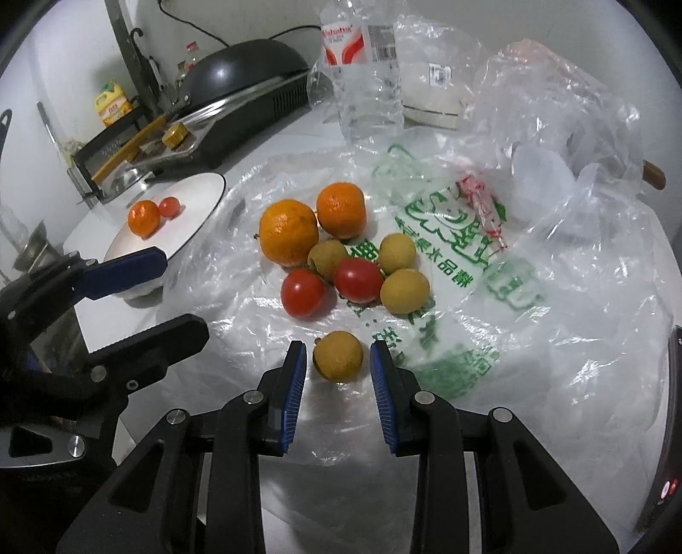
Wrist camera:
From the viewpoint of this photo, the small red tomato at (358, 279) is 14.2cm away.
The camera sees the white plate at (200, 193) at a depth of 27.2cm.
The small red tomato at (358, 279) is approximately 2.7cm in width.
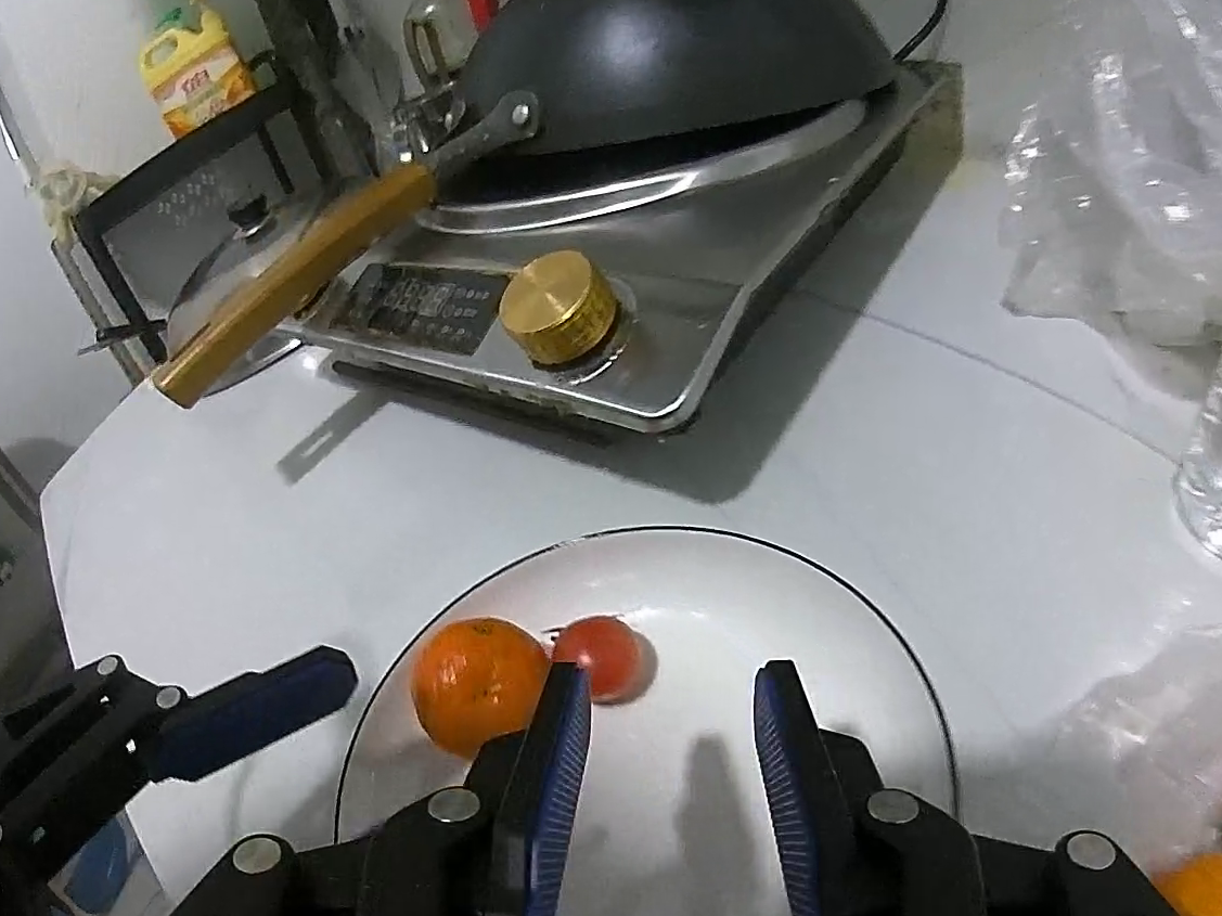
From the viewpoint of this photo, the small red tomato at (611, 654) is 19.8cm away.
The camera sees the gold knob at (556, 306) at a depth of 21.6cm.
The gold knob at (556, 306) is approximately 3.7cm in width.
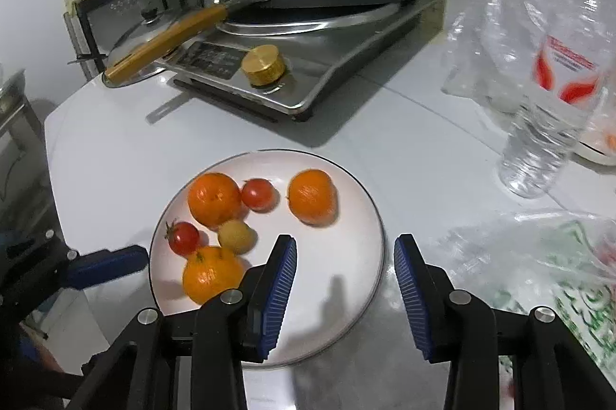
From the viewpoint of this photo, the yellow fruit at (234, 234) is 19.8cm away.
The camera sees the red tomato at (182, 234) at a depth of 19.3cm.
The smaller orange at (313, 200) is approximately 3.6cm in width.
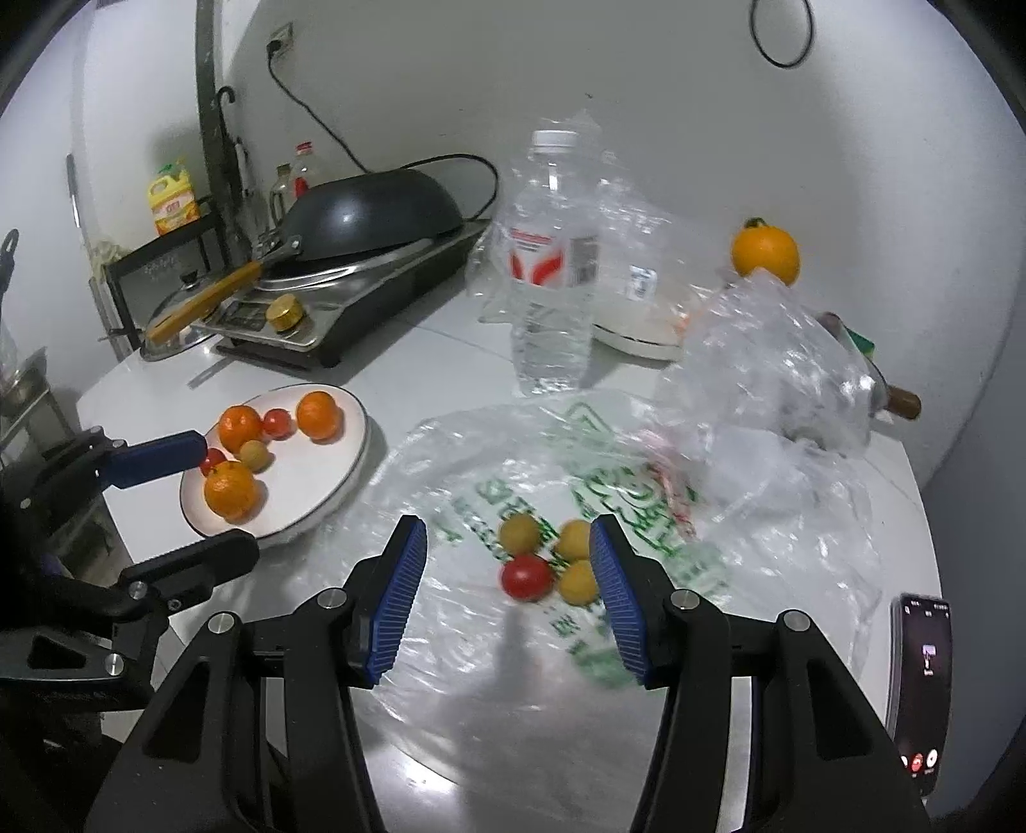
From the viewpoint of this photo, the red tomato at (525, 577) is 20.3cm away.
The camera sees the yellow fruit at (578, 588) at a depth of 19.9cm.
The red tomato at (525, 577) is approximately 3.0cm in width.
